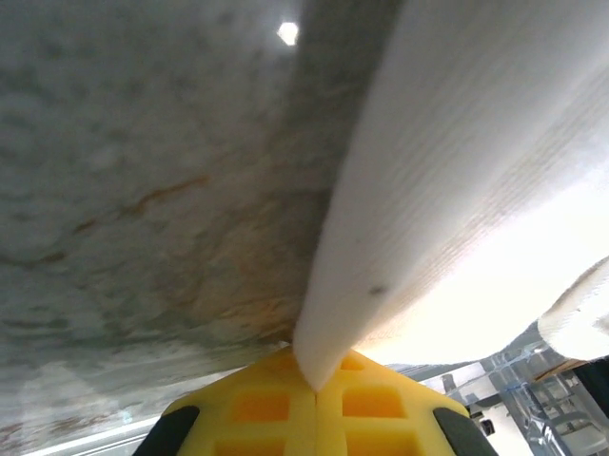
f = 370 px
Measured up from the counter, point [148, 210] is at zero millimetres.
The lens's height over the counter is thirty millimetres.
